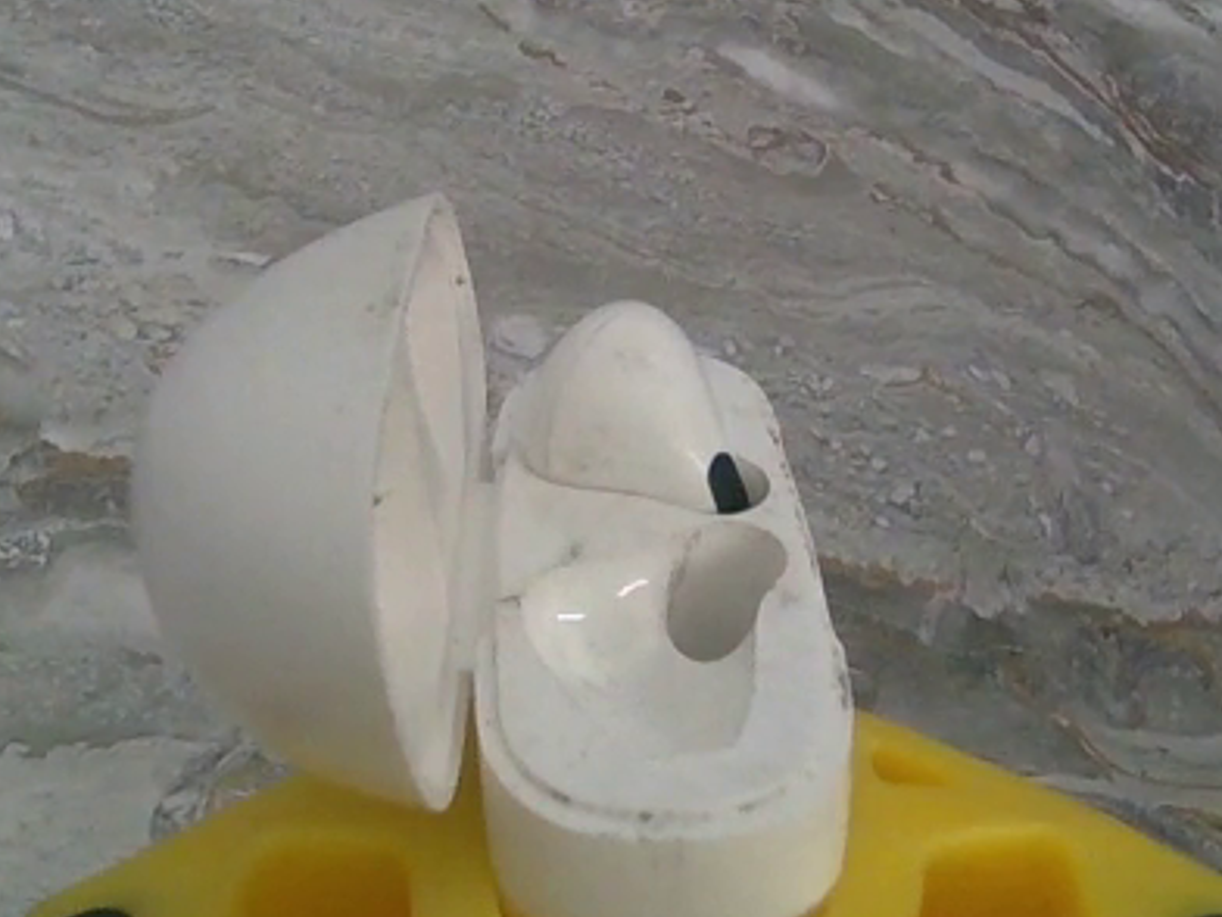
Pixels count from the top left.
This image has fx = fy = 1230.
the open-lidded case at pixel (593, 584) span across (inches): 1.8
